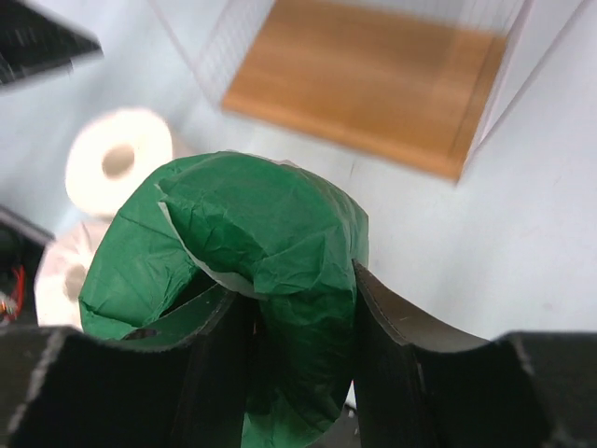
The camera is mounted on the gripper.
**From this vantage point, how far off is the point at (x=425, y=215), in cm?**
Approximately 37.8 cm

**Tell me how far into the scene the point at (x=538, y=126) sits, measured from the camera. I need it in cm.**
Approximately 38.0 cm

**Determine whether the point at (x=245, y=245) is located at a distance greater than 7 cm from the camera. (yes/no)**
Yes

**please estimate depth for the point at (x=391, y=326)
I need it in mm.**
Approximately 81 mm

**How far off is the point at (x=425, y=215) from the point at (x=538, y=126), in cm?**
Approximately 15.3 cm

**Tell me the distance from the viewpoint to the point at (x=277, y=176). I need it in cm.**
Approximately 11.5 cm

